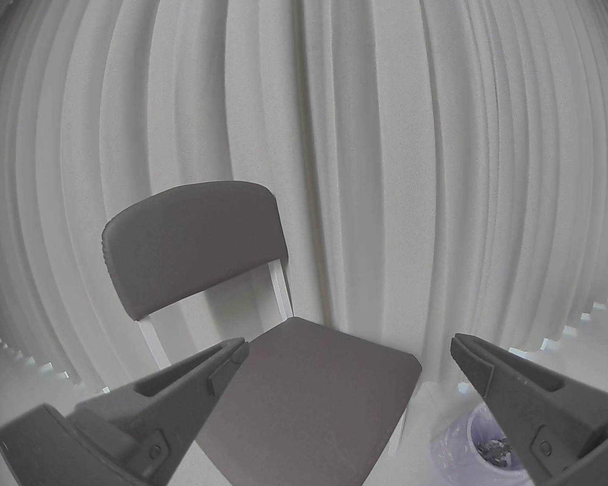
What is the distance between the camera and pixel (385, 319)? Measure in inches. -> About 26 inches from the camera.
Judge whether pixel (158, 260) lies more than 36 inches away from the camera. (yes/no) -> No.
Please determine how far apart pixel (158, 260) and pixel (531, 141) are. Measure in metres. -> It's about 0.99 metres.
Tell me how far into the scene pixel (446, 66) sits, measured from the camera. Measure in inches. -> I'd say 15 inches.
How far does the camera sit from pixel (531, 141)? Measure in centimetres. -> Pixel (531, 141) sits about 40 centimetres away.
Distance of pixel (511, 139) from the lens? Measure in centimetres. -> The depth is 40 centimetres.
